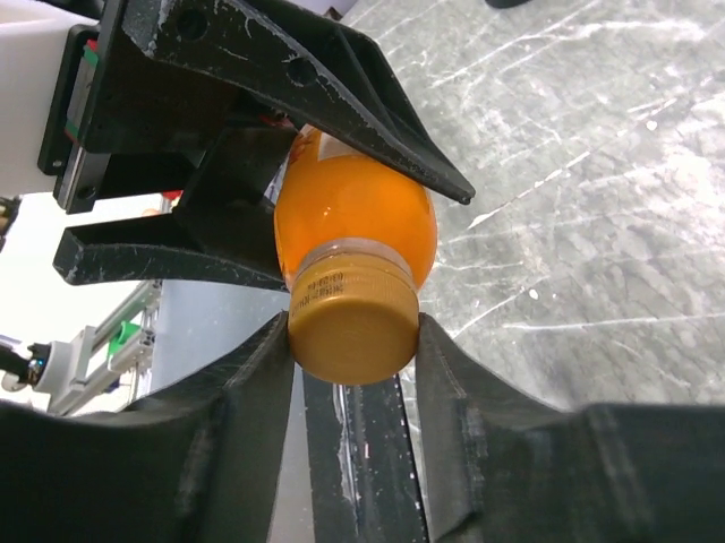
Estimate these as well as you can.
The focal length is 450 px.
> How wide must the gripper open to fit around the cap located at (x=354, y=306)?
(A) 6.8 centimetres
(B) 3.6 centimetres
(B) 3.6 centimetres
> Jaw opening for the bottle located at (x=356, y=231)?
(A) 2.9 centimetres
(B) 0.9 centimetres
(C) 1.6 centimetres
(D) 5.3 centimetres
(D) 5.3 centimetres
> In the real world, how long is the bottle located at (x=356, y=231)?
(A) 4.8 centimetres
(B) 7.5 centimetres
(B) 7.5 centimetres
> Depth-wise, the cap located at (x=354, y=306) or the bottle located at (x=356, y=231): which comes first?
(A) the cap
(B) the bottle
(A) the cap
